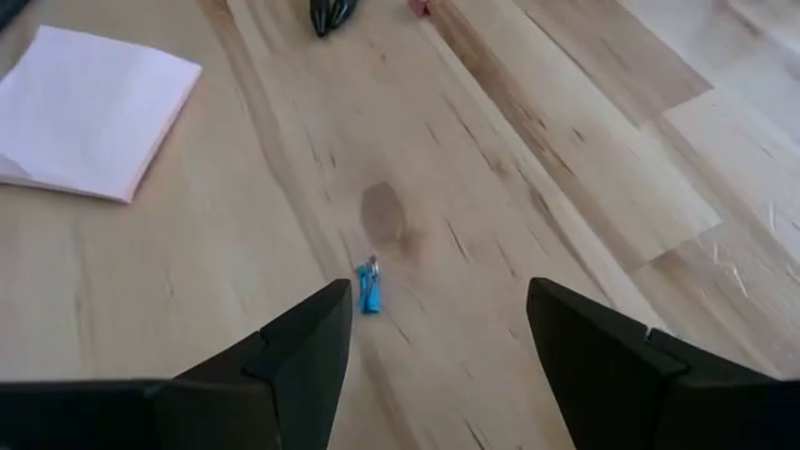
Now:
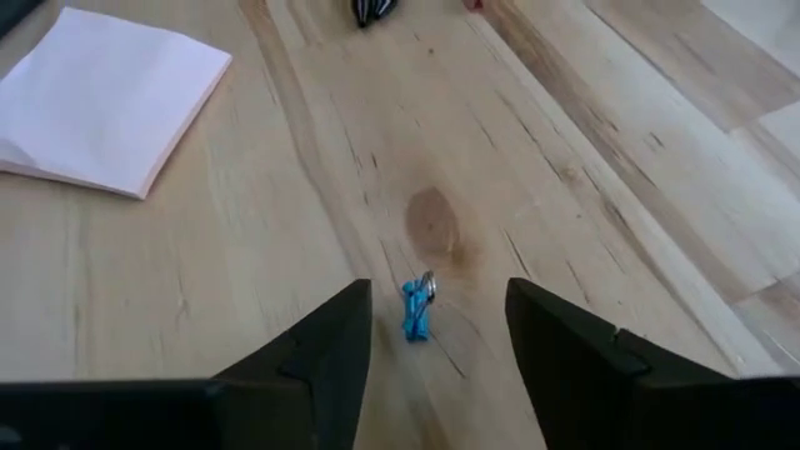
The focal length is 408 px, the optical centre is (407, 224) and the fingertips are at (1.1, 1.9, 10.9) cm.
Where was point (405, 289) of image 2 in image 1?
[359, 271]
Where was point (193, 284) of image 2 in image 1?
[177, 277]
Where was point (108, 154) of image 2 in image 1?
[94, 163]
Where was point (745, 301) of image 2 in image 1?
[640, 270]
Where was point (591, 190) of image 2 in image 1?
[521, 181]
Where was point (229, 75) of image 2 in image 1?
[200, 85]
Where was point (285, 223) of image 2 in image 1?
[256, 219]
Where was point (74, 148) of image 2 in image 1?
[63, 159]
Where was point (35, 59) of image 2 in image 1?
[18, 77]
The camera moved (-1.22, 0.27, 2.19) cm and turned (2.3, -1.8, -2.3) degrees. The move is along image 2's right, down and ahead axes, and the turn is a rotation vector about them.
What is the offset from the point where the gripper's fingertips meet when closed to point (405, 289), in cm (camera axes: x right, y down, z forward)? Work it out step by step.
Match in image 1: (359, 271)
Lens distortion: small
With the camera's turn undone = (359, 271) rotated by (-2.3, 1.8, 2.3) degrees = (370, 286)
Disparity in x = 370 - 405 = -35 px
Pixels from centre = 370 - 407 = -37 px
Depth = (focal length · move right - pixels from centre · move ahead) / disparity = (408 · (-1.22) - (-37) · 2.19) / (-35) = (-497.76 - (-81.03)) / (-35) = -416.73 / (-35) = 11.9 cm
Right of the camera = (x - centre x) · depth / focal length = (405 - 407) · 11.9 / 408 = -0.1 cm
Down from the camera = (y - centre y) · depth / focal length = (289 - 224) · 11.9 / 408 = 1.9 cm
Offset = (right, down, depth) - fingertips = (-0.1, 1.9, 11.9) - (1.1, 1.9, 10.9) = (-1.2, 0.0, 1.0) cm
Between the fingers? maybe
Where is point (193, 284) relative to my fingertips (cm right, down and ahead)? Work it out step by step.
Match in image 1: (177, 277)
Lens distortion: small
With the camera's turn undone = (177, 277) rotated by (-2.3, 1.8, 2.3) degrees = (190, 284)
Disparity in x = 190 - 193 = -3 px, too small to triangulate
Estimated depth ≈ 12.9 cm
Right of the camera = (x - centre x) · depth / focal length = (193 - 407) · 12.9 / 408 = -6.8 cm
Down from the camera = (y - centre y) · depth / focal length = (284 - 224) · 12.9 / 408 = 1.9 cm
Offset = (right, down, depth) - fingertips = (-6.8, 1.9, 12.9) - (1.1, 1.9, 10.9) = (-7.9, 0.0, 2.0) cm
Between the fingers? no
